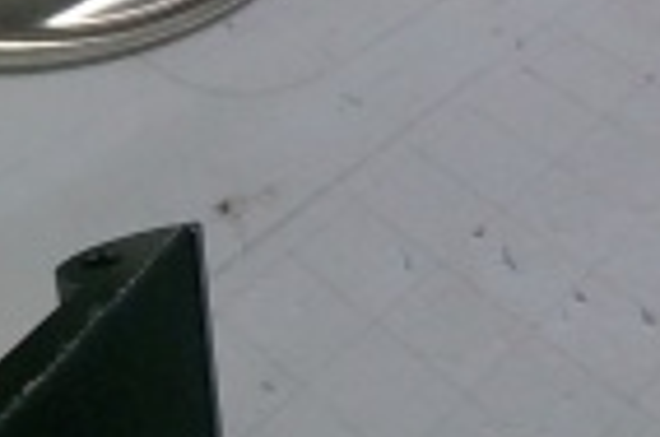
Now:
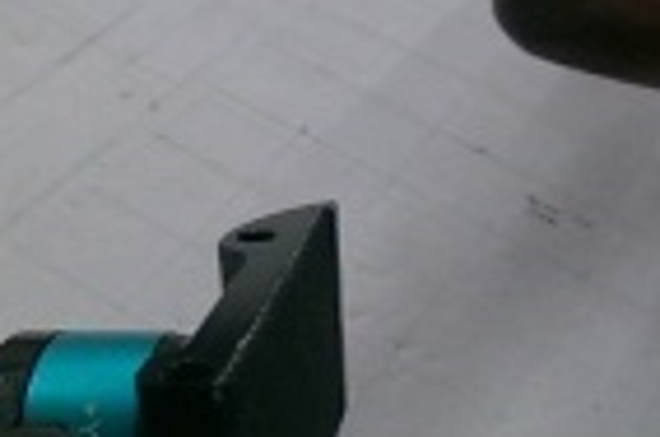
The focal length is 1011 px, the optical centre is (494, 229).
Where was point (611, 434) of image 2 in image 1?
out of view
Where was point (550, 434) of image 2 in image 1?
out of view
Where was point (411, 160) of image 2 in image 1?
out of view
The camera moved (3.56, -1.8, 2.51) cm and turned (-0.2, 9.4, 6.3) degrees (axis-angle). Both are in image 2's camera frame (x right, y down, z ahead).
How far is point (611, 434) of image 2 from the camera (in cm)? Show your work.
In image 1: out of view, so can't triangulate
Depth by eye: about 18.8 cm
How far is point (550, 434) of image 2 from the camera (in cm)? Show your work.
In image 1: out of view, so can't triangulate
Depth by eye: about 18.6 cm
